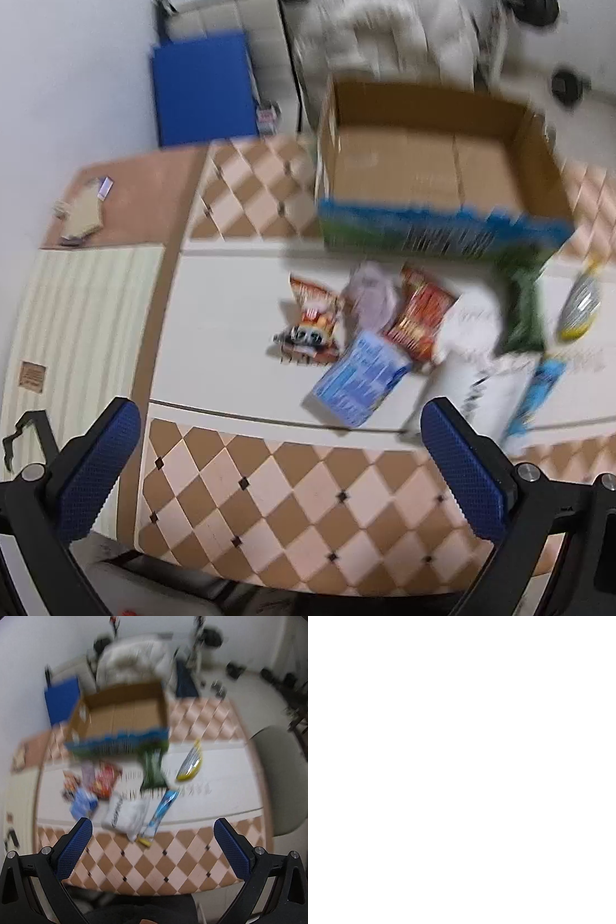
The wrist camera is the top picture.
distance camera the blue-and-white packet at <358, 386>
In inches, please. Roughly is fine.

13

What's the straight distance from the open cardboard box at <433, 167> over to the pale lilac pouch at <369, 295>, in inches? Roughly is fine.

10

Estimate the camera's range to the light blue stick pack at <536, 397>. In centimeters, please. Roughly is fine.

32

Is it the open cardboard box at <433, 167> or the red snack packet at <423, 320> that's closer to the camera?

red snack packet

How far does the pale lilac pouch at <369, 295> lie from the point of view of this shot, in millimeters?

385

